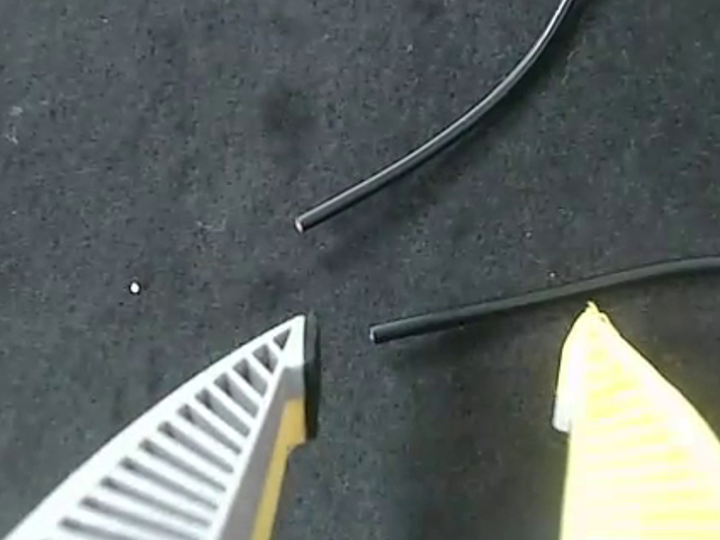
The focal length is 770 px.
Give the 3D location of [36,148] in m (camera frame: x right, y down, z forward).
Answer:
(-0.077, -0.029, 0.182)

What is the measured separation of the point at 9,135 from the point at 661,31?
152mm

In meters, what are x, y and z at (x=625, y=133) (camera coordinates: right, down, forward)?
(0.056, -0.029, 0.161)

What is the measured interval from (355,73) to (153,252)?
6.1 centimetres

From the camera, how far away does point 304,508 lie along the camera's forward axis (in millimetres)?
154

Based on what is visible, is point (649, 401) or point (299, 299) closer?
point (649, 401)

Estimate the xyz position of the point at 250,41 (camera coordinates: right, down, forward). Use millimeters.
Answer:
(-26, -54, 180)

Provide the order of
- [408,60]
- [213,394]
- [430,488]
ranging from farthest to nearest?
[408,60]
[430,488]
[213,394]

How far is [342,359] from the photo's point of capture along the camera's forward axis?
16.0cm

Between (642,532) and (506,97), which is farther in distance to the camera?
(506,97)

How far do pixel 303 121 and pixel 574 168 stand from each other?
6.0cm

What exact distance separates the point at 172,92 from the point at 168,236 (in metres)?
0.04

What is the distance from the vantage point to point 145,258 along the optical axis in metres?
0.17

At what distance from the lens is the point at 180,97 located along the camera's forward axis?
0.18 metres

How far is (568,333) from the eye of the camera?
0.505 feet

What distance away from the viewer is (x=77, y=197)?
17.7cm

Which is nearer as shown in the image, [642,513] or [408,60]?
[642,513]

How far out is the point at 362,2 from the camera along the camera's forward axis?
0.18m

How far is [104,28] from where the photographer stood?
0.19 m

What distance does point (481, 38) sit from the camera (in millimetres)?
171

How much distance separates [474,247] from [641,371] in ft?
0.18

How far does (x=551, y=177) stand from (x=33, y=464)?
124mm

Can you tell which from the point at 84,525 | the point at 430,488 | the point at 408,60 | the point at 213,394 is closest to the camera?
the point at 84,525
